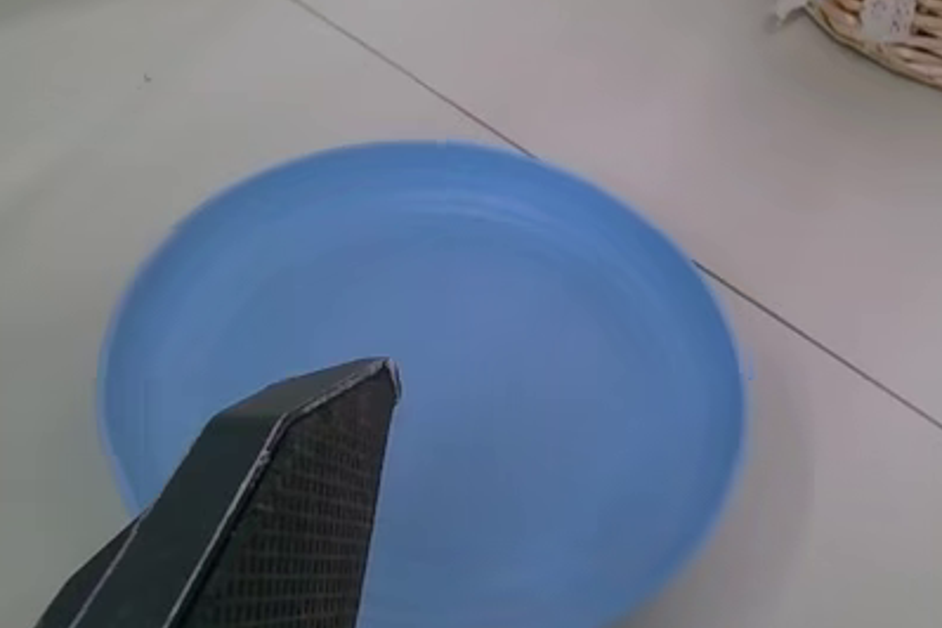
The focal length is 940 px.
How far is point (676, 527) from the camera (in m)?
0.270
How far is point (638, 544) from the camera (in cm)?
26.6
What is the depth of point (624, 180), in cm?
38.8
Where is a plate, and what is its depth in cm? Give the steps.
Position in the image: (567, 423)
Opposite edges: (177, 226), (685, 558)
Size in pixels = √((685 - 177)² + (558 - 226)²) = 607 px
Real size ≈ 18.6 cm
Distance from the camera = focal length × real size / size in pixels = 940 × 18.6 / 607 = 28.8 cm
